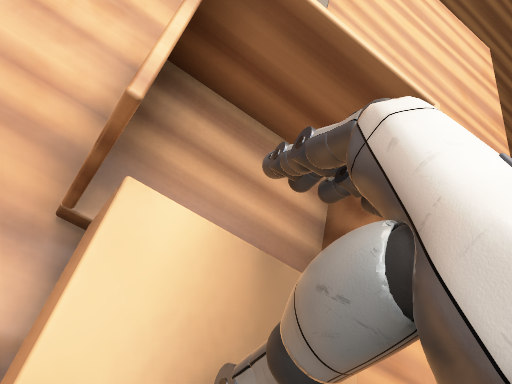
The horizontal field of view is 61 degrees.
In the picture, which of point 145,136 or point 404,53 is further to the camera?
point 404,53

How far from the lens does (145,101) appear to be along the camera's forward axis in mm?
296

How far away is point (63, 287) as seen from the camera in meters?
0.164

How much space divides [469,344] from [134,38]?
32.6 cm

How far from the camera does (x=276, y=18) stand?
0.913 ft

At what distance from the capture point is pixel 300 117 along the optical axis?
1.105 feet

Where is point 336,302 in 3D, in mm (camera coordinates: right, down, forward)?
(19, 25, 100)

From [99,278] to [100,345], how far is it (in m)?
0.024

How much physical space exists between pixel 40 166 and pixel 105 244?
108mm

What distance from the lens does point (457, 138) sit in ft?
0.352

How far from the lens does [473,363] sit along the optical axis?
0.071 meters

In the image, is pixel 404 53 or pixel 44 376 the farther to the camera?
pixel 404 53

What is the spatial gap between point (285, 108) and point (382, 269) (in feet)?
0.826

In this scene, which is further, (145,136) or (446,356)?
(145,136)

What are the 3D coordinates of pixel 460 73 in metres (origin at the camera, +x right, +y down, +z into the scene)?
(0.327, -0.190, 0.699)

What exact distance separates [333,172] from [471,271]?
0.469 ft

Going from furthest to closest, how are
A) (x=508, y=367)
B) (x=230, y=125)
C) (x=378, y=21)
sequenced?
(x=378, y=21)
(x=230, y=125)
(x=508, y=367)

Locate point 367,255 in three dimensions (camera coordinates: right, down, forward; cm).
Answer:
(2.5, 1.4, 9.7)

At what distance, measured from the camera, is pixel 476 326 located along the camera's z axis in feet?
0.236

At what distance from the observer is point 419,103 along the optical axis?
0.127 metres

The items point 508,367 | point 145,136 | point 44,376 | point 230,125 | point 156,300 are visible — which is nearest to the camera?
point 508,367

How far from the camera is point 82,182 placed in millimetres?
211

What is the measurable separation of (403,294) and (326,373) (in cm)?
3.3
